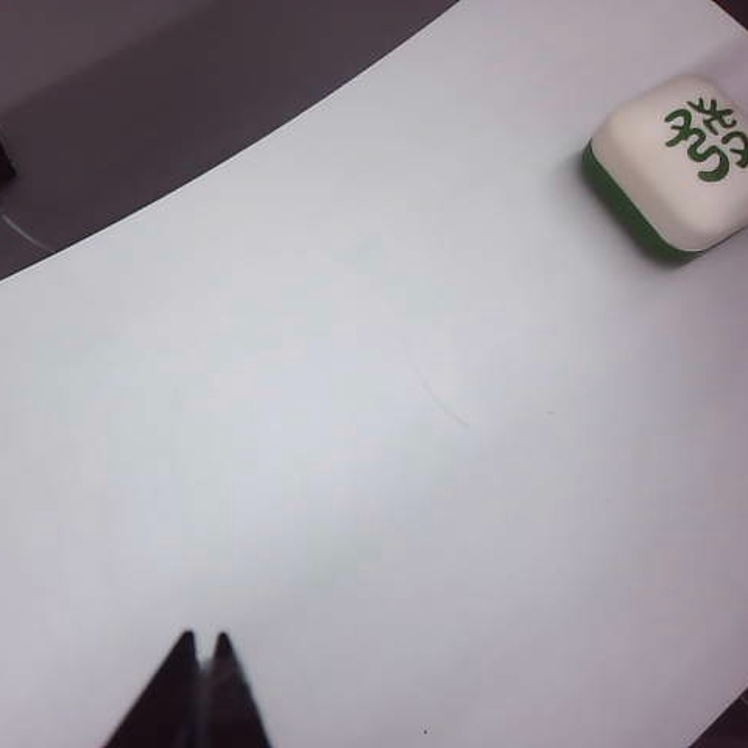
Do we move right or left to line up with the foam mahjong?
right
